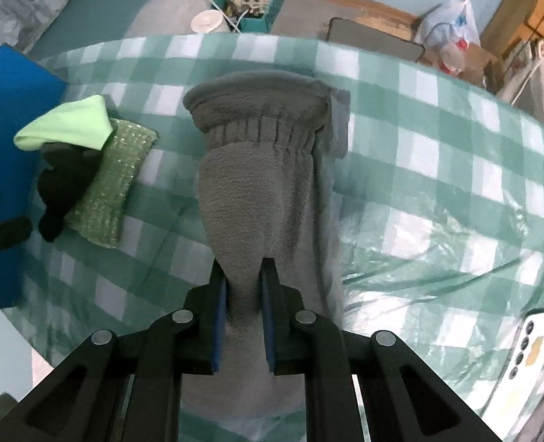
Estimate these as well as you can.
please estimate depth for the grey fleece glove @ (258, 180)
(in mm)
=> 114 mm
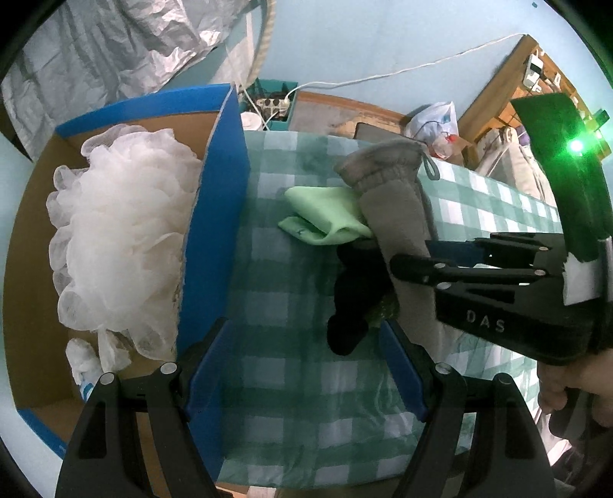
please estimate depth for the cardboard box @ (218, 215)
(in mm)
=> 137 mm
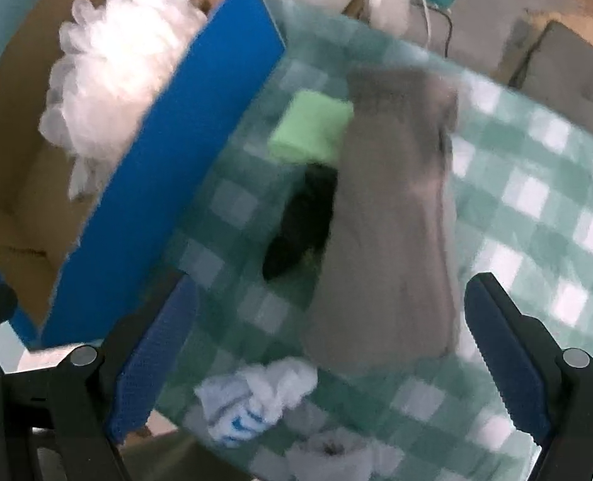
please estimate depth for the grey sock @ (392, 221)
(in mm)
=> 227 mm
